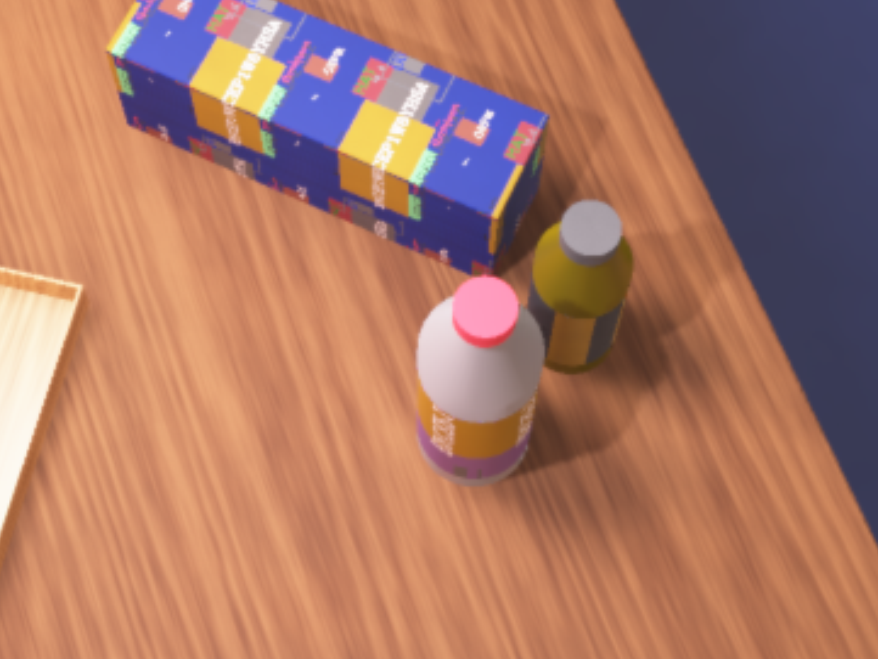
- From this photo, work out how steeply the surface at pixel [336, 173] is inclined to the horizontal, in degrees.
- 90°
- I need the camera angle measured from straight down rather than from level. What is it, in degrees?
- 21°
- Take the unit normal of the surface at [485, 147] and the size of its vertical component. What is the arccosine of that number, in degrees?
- 0°
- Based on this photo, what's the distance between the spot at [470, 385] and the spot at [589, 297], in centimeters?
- 9.4 centimeters
